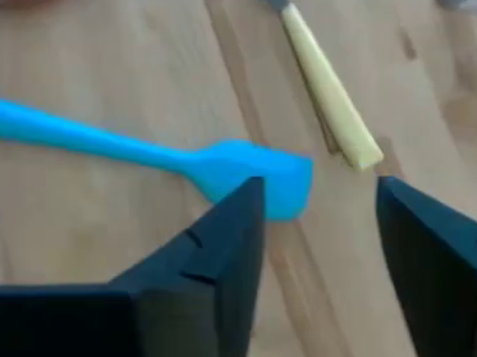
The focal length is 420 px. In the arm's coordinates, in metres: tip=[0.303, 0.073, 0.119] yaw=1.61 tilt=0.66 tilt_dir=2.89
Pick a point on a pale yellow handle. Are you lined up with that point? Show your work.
Pale yellow handle: at (352, 136)
Going straight down, the gripper lands at: (260, 221)
Gap right in the picture ≈ 0.053 m
Gap up in the picture ≈ 0.050 m
Picture right, in the arm's axes = (cos(yaw), sin(yaw)) = (cos(1.61), sin(1.61)) = (-0.039, 0.999)
Picture up, in the arm's axes = (-sin(yaw), cos(yaw)) = (-0.999, -0.039)
Move = gap right · picture right + gap up · picture up = 0.053 · (-0.039, 0.999) + 0.050 · (-0.999, -0.039) = (-0.052, 0.051) m
Goal = tip + move = (0.303, 0.073) + (-0.052, 0.051) = (0.251, 0.124) m
Distance to move = √((-0.052)² + 0.051²) = 0.073 m
Lined up (within 0.02 m)? 0.073 ≥ 0.02, so no
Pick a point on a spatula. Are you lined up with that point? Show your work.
Spatula: at (219, 166)
Going straight down, the gripper lands at: (260, 221)
Gap right in the picture ≈ -0.024 m
Gap up in the picture ≈ 0.029 m
Picture right, in the arm's axes = (cos(yaw), sin(yaw)) = (cos(1.61), sin(1.61)) = (-0.039, 0.999)
Picture up, in the arm's axes = (-sin(yaw), cos(yaw)) = (-0.999, -0.039)
Move = gap right · picture right + gap up · picture up = -0.024 · (-0.039, 0.999) + 0.029 · (-0.999, -0.039) = (-0.028, -0.025) m
Goal = tip + move = (0.303, 0.073) + (-0.028, -0.025) = (0.275, 0.048) m
Distance to move = √((-0.028)² + (-0.025)²) = 0.038 m
Lined up (within 0.02 m)? 0.038 ≥ 0.02, so no
